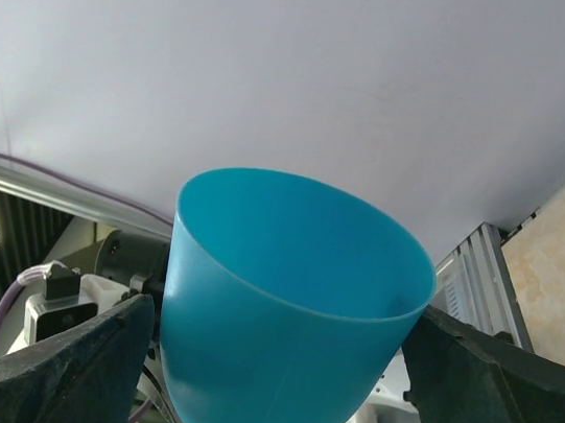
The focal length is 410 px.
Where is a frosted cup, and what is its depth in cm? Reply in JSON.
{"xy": [298, 289], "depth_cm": 17.1}
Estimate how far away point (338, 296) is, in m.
0.165
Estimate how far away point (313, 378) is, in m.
0.102
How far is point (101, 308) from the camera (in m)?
0.288
